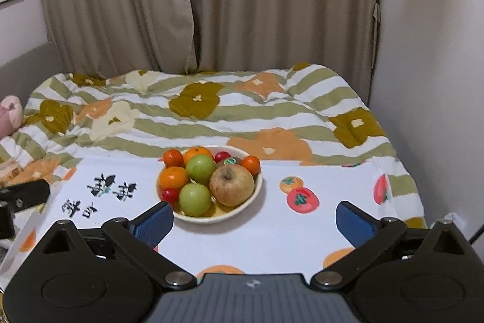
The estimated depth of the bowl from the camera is 16.4 inches.
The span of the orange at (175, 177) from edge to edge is 1.5 inches.
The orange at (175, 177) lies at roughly 17.1 inches from the camera.
